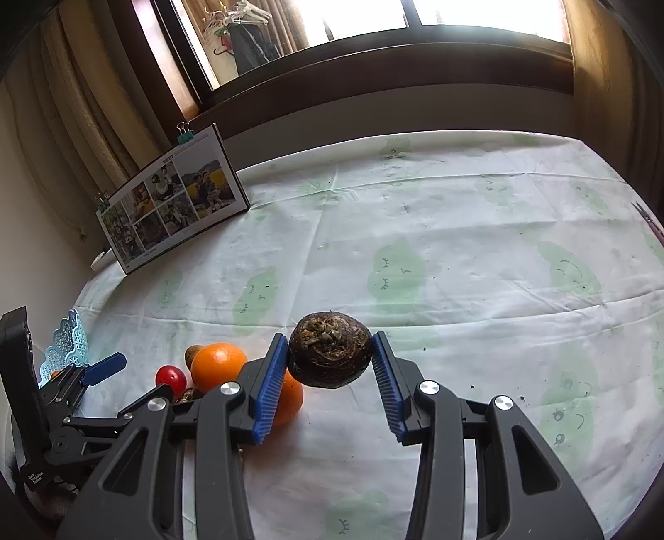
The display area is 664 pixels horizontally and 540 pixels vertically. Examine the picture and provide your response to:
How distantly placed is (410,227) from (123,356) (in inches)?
12.89

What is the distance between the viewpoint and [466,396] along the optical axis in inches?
4.60

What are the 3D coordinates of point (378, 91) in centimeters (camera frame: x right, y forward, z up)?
(11.9, 49.7, 44.4)

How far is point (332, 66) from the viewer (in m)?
0.470

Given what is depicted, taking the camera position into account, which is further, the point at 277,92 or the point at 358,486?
the point at 277,92

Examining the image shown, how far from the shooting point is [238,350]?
164mm

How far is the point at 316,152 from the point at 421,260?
0.861ft

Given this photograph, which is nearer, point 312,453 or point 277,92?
point 312,453

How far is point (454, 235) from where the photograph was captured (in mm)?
199

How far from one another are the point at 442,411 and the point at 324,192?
28.7 cm

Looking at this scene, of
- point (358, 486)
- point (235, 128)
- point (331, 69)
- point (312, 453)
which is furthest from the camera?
point (235, 128)

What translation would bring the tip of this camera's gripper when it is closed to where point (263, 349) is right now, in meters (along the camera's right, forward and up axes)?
(-0.051, 0.054, -0.020)

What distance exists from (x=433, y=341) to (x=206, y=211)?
348 mm

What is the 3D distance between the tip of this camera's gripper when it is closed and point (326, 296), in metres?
0.072

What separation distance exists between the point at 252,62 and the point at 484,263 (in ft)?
4.806

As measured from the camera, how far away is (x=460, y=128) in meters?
0.499

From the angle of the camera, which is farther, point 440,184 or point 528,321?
point 440,184

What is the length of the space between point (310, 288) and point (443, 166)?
0.223 metres

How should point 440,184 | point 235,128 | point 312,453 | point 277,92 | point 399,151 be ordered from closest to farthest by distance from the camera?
point 312,453 < point 440,184 < point 399,151 < point 277,92 < point 235,128

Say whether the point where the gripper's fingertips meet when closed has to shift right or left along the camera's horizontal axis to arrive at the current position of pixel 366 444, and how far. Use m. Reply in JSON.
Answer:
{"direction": "right", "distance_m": 0.019}

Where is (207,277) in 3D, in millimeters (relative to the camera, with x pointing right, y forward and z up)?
(-141, 271, -3)

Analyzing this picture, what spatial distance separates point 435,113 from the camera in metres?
0.494

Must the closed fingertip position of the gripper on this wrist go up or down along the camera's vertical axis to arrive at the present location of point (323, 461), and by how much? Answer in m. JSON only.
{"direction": "down", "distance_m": 0.070}

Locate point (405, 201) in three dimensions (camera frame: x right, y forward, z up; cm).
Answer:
(7.9, 24.9, 7.6)

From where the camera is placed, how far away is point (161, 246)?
1.185 ft

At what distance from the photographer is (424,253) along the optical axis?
0.197 metres

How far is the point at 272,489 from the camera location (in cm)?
10.9
